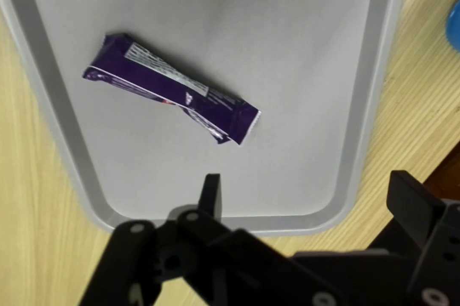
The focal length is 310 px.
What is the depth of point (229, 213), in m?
0.376
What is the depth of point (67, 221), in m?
0.379
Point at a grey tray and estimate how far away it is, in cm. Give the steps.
Pixel: (295, 63)
Edges: (46, 118), (374, 118)
Size in pixels = 374 - 46 = 328 px
Physical size ~ 30.3 cm
Distance = focal length * physical size / size in pixels = 310 * 30.3 / 328 = 28.6 cm
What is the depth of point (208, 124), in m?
0.272
